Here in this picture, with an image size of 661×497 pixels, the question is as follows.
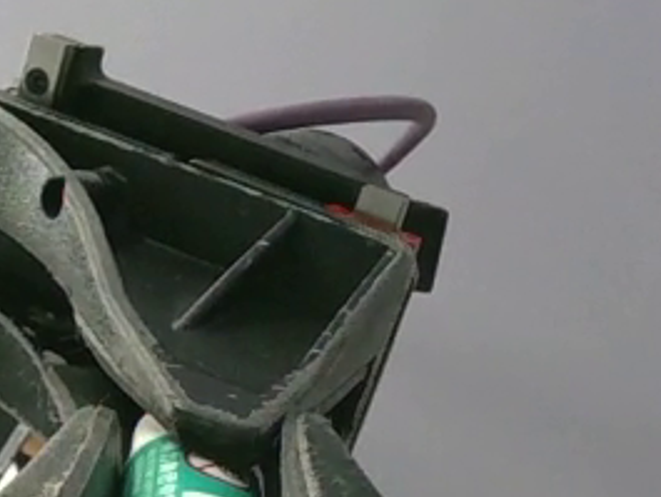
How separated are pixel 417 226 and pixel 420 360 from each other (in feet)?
1.762

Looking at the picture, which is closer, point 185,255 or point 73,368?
point 73,368

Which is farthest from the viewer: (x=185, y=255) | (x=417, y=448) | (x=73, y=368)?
(x=417, y=448)

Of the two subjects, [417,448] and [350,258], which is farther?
[417,448]

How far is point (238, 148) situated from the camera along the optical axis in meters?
0.228

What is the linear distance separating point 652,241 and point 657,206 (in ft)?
0.078

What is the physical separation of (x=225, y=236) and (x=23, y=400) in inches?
2.02

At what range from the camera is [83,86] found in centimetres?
23.5

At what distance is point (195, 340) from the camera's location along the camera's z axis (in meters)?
0.170

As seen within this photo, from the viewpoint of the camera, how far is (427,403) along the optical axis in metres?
0.779

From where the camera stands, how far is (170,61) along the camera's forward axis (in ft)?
2.313

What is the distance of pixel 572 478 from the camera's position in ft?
2.557

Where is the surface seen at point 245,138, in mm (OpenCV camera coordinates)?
(-18, -23, 227)

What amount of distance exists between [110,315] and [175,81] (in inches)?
22.08

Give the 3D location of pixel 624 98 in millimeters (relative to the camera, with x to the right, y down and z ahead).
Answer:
(170, -87, 650)

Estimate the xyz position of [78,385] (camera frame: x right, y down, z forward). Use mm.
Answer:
(-45, 24, 187)

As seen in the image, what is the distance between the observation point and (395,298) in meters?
0.201

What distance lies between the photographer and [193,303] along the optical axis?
7.49 inches

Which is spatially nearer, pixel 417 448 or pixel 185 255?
pixel 185 255

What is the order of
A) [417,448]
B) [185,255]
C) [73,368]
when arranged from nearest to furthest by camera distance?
[73,368] < [185,255] < [417,448]

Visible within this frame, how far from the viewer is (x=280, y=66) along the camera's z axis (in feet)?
2.255

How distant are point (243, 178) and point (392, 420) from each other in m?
0.592

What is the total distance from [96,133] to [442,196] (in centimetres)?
49.8
